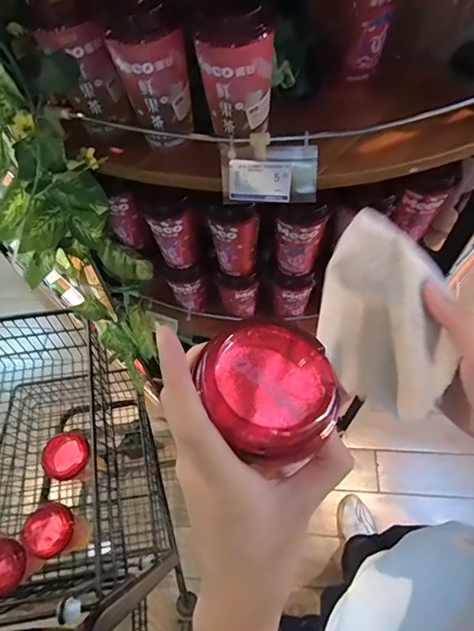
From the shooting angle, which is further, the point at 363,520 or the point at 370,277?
the point at 363,520

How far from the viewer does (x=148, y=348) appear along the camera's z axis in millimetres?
733

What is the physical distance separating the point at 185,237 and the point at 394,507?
50.59 inches

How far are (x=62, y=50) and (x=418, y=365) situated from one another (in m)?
0.44

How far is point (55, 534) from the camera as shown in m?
0.71

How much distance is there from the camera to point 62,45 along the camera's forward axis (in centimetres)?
42.3

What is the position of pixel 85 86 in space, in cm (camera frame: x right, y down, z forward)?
(-16.0, -24.1, 45.7)

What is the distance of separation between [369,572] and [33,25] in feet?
2.03

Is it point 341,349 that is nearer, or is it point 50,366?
point 341,349

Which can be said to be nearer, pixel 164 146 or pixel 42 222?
pixel 164 146

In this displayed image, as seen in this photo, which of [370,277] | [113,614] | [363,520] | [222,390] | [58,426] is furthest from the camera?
[363,520]

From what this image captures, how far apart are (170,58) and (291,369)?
32.8 cm

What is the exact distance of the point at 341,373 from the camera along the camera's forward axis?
14.42 inches

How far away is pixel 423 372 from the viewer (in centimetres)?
34.0

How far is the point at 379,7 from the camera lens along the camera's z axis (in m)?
0.45

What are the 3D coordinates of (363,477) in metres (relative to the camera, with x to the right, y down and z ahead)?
(0.436, 0.559, 1.502)

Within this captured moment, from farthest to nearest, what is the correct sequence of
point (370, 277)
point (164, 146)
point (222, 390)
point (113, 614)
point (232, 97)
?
point (113, 614) > point (164, 146) > point (232, 97) > point (370, 277) > point (222, 390)

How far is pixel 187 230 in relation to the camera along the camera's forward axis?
602 millimetres

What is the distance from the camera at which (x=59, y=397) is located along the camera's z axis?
98.0cm

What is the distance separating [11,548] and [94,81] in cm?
70.0

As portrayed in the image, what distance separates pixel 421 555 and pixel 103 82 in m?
0.56

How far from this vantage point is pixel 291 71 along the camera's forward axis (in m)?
0.52

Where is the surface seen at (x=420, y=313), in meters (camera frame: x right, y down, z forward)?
(0.138, -0.001, 0.327)
